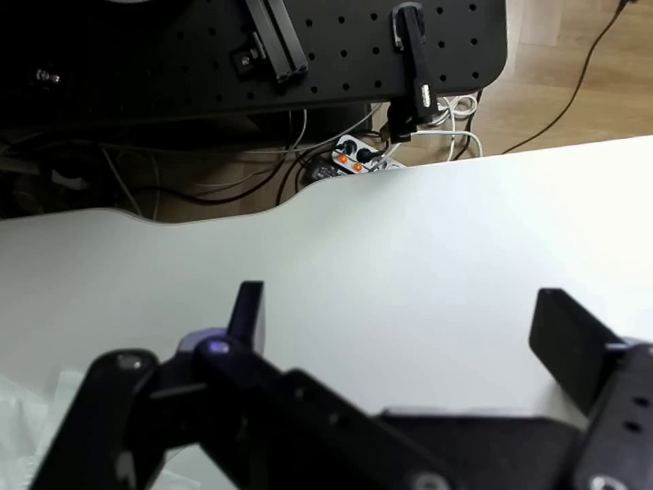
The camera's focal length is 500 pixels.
Could you estimate how far the point at [394, 39] is from the camera?
49.7 centimeters

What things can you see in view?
White tabletop, black perforated plate, power strip, cables, wooden floor, black gripper

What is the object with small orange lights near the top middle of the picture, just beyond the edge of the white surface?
It is a power strip with cables plugged into it.

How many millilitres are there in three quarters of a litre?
750 millilitres

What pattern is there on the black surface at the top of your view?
Rows of small round holes

What's the camera's distance to the clamp near [413, 62]?
48.6 centimeters

Is it more than 30 centimeters from the camera to the point at [549, 244]?
yes

Which is farther from the spot the photo was taken from, the black perforated mounting plate near [359, 62] or the point at [141, 204]?
the point at [141, 204]

